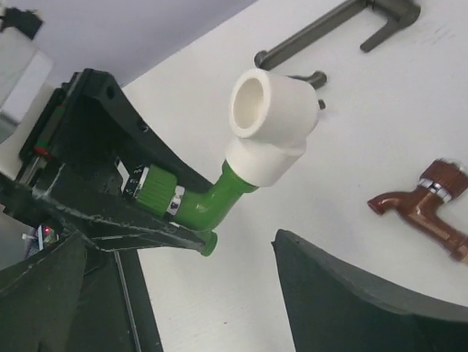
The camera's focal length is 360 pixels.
In an unmirrored copy of the camera image, which side of the dark red faucet would the white elbow fitting appear on: left or right? left
To make the dark red faucet bump the white elbow fitting by a sideways shove, should the shove go leftward or rightward, as the camera sees it? leftward
Would the camera flash's light be weaker by the time it reached the white elbow fitting than at the dark red faucet? no
